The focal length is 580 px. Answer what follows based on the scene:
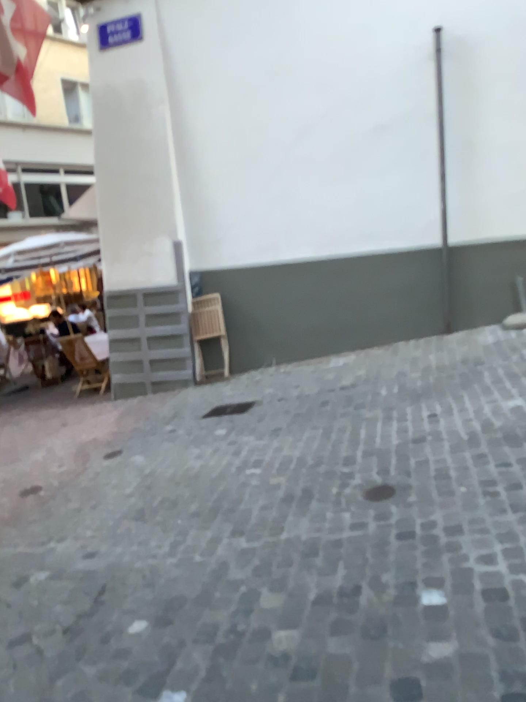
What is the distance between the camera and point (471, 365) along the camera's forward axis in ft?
15.7

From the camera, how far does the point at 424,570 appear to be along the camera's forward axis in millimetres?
2316

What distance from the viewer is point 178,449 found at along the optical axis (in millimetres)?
4699

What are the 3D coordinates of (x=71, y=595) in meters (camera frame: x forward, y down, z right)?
(2.81, 1.22, -0.92)

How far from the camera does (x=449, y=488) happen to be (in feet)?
9.53

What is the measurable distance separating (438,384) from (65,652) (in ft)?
10.8

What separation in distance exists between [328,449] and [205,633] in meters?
1.82

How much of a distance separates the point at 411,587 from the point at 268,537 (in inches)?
33.4

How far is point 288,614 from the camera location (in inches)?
88.8

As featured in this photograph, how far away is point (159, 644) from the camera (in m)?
2.24

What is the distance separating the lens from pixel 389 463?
3402 mm

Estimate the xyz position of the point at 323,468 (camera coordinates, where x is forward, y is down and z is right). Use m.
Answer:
(3.58, 0.78, 0.38)

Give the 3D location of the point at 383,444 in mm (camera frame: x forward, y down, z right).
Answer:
(3719, 648, 782)

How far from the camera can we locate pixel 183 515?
11.1ft

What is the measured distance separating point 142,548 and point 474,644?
182 cm

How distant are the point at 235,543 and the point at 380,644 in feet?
3.55

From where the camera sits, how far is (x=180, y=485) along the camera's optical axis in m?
3.88
